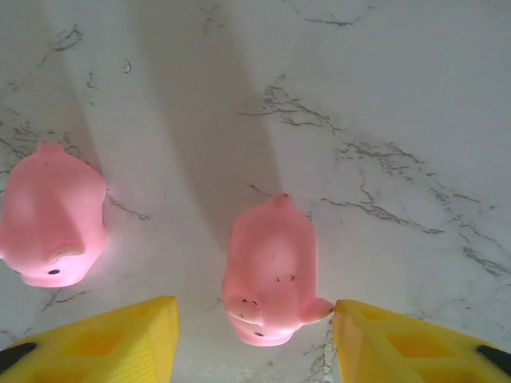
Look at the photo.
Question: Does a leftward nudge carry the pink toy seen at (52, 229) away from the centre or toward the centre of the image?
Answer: Away from the centre

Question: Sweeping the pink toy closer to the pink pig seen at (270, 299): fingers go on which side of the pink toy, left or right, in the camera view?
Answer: Left

